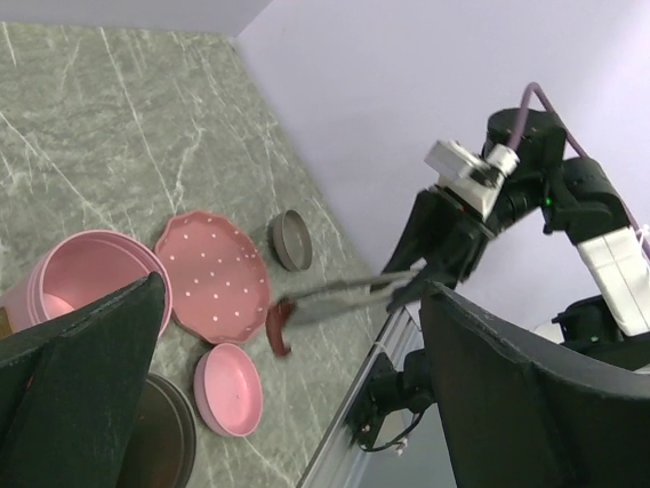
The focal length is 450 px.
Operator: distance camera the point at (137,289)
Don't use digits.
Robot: five inches
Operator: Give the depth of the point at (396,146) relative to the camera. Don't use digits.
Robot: thirty-seven inches
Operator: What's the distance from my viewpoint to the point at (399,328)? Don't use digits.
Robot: forty inches
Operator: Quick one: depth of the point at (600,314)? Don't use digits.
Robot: twenty-four inches
